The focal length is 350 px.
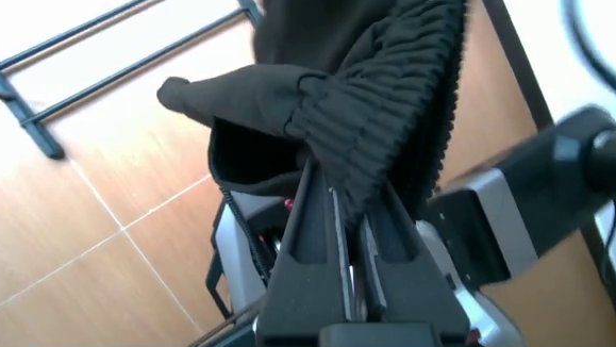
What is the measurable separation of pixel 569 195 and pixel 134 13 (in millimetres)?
1376

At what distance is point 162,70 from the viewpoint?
1258 millimetres

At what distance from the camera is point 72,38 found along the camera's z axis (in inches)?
46.51

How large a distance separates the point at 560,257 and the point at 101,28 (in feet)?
7.374

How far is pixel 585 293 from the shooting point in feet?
5.829

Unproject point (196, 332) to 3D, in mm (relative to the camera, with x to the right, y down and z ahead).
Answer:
(-416, 596, 1299)

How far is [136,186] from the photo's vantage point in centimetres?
124.5

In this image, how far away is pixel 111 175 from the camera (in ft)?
4.009

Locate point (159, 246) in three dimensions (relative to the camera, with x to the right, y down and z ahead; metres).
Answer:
(-0.539, 0.265, 1.268)

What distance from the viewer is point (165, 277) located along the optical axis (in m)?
1.275

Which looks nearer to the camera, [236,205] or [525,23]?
[236,205]

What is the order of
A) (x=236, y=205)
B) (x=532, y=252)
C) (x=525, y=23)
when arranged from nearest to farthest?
(x=532, y=252), (x=236, y=205), (x=525, y=23)

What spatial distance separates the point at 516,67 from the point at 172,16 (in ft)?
5.029

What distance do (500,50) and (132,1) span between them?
158.7cm

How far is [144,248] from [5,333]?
48.2 centimetres

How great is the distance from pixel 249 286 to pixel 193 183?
479mm

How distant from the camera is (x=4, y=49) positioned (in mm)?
1132

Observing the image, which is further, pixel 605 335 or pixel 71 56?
pixel 605 335

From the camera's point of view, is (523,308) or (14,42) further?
(523,308)

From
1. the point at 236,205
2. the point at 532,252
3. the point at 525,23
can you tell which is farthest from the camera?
the point at 525,23

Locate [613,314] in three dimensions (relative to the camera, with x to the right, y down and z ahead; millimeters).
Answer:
(1673, 773, 1841)

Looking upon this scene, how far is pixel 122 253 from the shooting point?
1.234 meters

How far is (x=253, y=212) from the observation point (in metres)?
1.033
